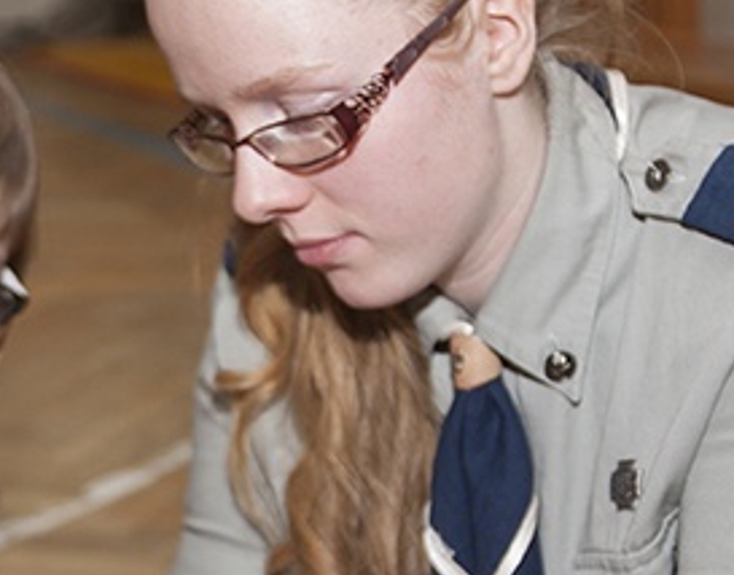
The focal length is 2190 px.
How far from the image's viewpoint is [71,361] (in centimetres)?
366

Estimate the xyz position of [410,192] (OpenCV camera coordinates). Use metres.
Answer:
(0.02, -0.06, 1.30)

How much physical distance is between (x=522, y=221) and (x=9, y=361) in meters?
2.40

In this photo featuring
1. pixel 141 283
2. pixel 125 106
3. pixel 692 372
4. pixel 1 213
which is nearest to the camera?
pixel 692 372

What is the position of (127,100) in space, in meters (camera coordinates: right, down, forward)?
(-0.72, -0.56, 6.57)

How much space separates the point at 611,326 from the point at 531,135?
0.13 metres

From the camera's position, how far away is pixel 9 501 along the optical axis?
9.76 feet

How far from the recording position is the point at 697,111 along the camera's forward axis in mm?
1389

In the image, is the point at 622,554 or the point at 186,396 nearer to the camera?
the point at 622,554

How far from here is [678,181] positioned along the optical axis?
1343 mm

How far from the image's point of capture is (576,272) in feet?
4.46

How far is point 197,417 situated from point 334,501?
168mm

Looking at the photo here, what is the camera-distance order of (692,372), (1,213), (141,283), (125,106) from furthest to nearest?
(125,106), (141,283), (1,213), (692,372)

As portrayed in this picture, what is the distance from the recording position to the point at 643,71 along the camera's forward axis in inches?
59.4

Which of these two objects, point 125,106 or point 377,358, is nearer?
point 377,358

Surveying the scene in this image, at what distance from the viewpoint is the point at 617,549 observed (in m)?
1.34

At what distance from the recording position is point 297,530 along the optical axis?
143 cm

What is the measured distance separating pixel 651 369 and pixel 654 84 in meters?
0.30

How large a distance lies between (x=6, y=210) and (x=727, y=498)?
66 centimetres

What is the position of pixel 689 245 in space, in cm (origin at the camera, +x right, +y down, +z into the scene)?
(19, -2, 133)

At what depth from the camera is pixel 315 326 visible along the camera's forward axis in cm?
144

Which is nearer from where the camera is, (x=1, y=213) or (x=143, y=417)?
(x=1, y=213)

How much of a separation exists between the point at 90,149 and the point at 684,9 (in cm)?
164
